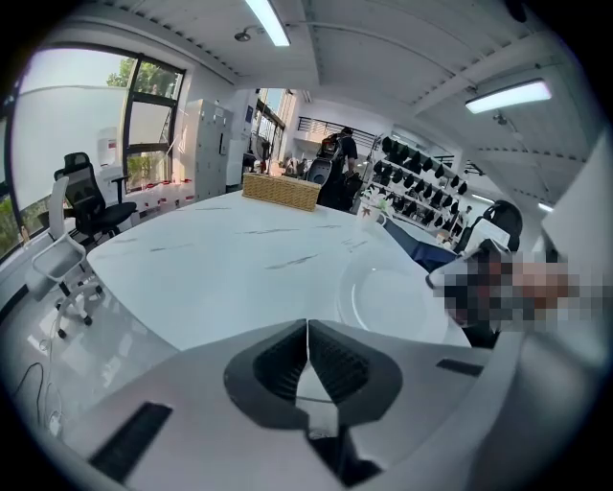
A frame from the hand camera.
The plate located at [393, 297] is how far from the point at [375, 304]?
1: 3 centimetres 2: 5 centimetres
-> 2
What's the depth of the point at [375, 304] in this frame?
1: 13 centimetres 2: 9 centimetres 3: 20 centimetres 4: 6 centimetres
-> 3
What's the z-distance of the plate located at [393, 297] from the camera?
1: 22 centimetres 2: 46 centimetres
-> 1
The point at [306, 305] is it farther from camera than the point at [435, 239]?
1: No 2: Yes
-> 1
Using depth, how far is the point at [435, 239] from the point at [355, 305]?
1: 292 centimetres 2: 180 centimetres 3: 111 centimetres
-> 2
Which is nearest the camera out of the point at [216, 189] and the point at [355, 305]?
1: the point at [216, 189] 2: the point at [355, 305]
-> 2
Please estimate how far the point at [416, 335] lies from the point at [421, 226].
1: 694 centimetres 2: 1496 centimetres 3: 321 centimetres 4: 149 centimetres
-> 3
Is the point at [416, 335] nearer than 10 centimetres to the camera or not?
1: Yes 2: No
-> 2
